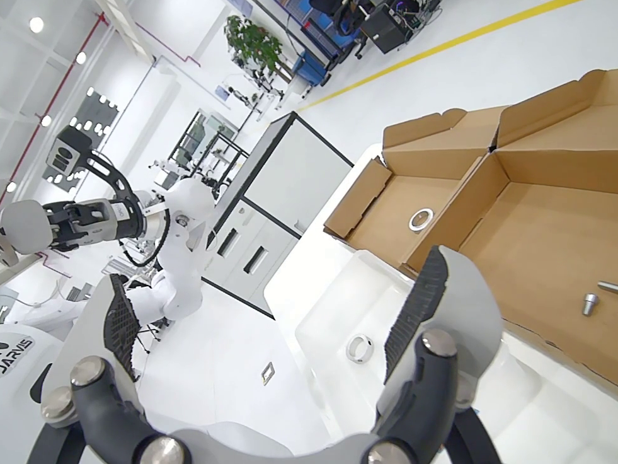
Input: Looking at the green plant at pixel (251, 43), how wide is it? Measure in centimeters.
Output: 56.7 centimeters wide.
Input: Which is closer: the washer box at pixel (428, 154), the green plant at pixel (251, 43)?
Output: I'd say the washer box.
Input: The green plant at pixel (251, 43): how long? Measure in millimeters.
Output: Looks like 1011 millimeters.
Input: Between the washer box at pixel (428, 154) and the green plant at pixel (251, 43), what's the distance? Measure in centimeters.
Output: About 558.0 centimeters.
